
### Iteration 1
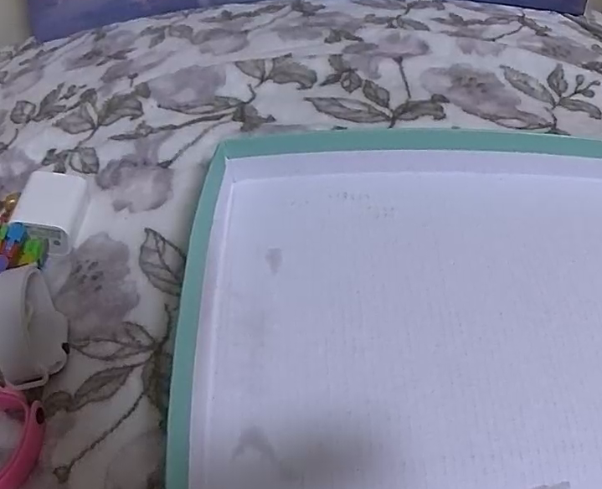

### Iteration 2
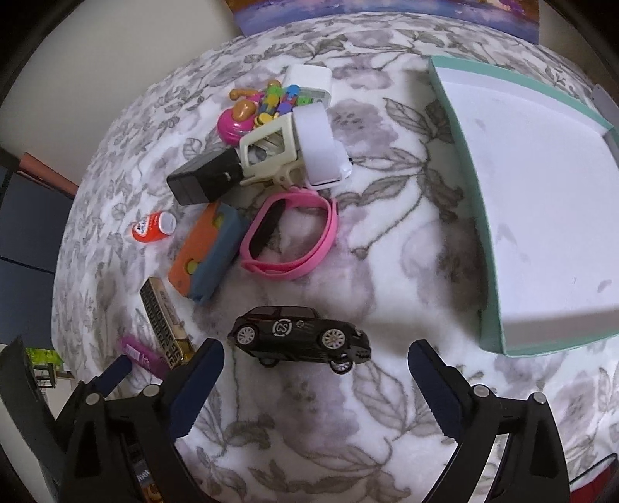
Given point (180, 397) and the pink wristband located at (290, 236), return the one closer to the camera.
Should be point (180, 397).

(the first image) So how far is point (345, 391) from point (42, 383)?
roughly 0.149 meters

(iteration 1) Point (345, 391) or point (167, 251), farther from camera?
Point (167, 251), it's more distant.

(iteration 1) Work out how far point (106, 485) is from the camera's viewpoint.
It's about 0.198 meters away.

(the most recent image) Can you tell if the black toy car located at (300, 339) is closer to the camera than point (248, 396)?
yes

